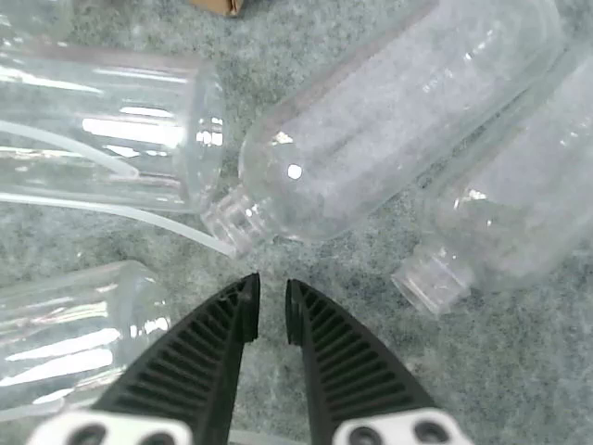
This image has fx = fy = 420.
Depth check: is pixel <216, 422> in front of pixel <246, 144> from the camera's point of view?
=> yes
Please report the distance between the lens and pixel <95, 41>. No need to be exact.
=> approximately 15 centimetres
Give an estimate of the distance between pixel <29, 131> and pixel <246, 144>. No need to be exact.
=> approximately 7 centimetres
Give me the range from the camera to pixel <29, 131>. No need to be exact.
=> approximately 14 centimetres
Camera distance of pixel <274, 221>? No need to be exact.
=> approximately 14 centimetres
